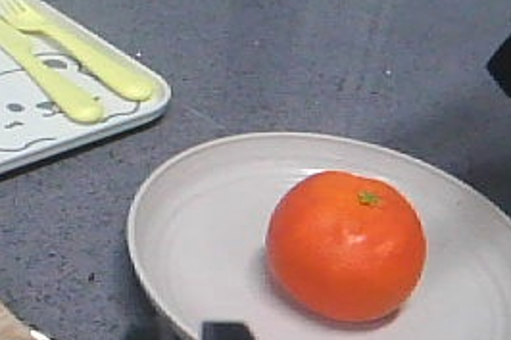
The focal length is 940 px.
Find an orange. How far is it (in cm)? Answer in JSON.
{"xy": [342, 244], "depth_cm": 40.8}
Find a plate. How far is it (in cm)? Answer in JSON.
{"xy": [202, 248], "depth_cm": 46.8}
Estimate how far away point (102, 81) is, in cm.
59.6
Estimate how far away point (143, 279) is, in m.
0.406
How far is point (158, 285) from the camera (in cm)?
43.2
